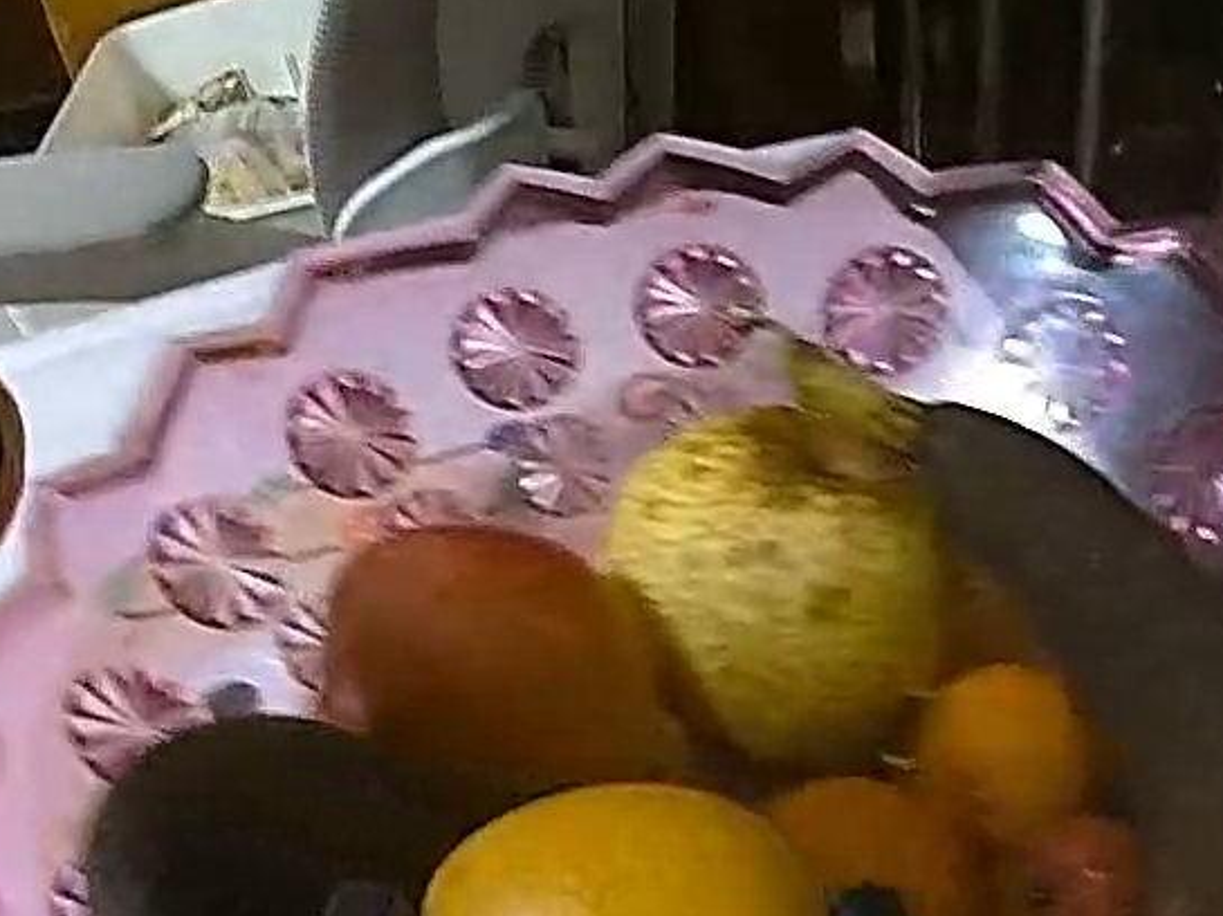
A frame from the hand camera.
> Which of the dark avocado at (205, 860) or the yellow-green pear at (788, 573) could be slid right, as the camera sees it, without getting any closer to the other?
the yellow-green pear
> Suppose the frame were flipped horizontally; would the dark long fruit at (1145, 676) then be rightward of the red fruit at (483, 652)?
no
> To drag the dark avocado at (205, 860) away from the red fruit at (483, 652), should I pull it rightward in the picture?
no
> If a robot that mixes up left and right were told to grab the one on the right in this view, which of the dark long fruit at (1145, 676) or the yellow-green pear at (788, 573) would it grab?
the yellow-green pear
